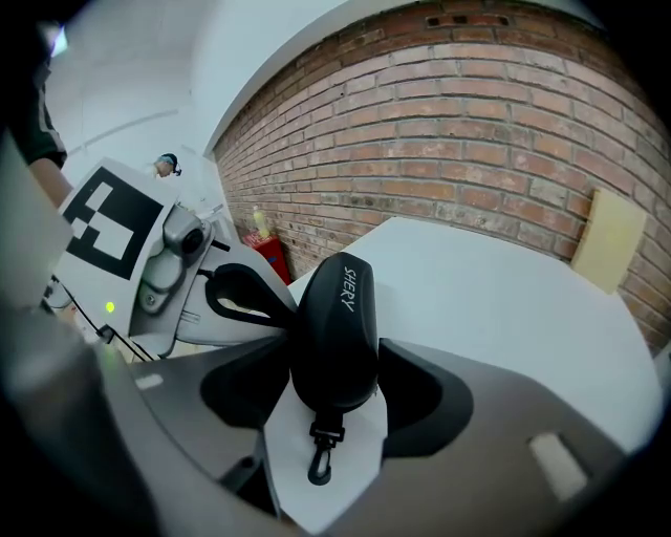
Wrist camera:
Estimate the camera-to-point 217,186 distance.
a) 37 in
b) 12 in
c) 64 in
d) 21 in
c)

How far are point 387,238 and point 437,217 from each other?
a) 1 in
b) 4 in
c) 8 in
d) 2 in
c)

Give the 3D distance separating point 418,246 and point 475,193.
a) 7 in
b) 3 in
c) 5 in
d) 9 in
d)

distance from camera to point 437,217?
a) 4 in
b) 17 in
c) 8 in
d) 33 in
b)

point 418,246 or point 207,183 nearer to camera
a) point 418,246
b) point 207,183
a)

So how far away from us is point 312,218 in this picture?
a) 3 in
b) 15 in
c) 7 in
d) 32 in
d)

